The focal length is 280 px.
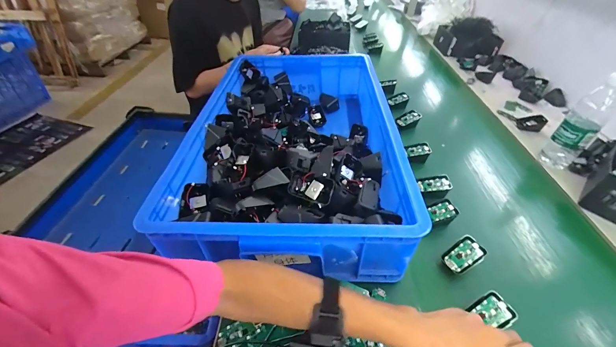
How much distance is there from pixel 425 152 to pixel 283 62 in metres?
0.494

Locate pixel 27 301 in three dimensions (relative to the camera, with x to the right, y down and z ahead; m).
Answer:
(-0.179, 0.082, 0.176)

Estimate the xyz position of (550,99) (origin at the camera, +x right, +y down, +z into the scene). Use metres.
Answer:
(0.859, -0.263, 0.976)

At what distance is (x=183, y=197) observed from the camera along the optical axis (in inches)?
18.27

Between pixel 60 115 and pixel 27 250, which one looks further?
pixel 60 115

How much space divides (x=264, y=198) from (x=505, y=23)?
1611 millimetres

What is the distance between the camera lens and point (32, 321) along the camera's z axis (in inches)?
7.01

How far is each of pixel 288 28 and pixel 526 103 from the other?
1309mm

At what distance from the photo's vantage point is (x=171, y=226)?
35.9 centimetres

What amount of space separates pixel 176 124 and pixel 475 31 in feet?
4.399

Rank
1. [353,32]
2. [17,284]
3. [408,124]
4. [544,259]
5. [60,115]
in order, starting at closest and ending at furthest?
[17,284], [544,259], [408,124], [353,32], [60,115]

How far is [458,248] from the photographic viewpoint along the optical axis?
479mm

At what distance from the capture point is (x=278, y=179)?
46.0cm

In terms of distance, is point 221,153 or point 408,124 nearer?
point 221,153

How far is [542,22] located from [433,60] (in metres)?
0.455

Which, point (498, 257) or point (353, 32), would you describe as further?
point (353, 32)

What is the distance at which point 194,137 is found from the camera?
0.540 metres

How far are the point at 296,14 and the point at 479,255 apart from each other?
177.0 centimetres

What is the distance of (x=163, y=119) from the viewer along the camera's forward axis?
1026mm

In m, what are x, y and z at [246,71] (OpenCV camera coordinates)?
(-0.181, -0.300, 0.809)

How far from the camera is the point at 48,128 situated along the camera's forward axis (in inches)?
77.26

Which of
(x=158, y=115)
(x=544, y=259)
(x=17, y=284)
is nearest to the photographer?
(x=17, y=284)

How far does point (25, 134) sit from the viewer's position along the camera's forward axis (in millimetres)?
1893
